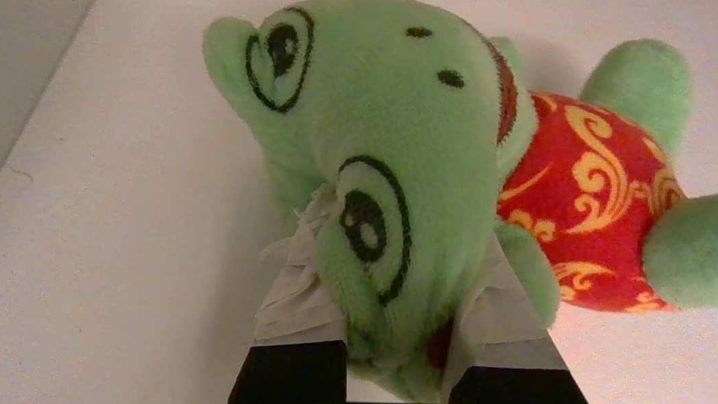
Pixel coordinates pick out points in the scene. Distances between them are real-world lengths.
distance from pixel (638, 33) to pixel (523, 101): 16.3 centimetres
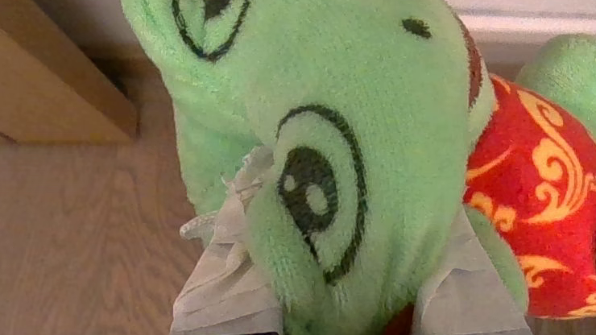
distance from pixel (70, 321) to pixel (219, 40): 60.3 centimetres
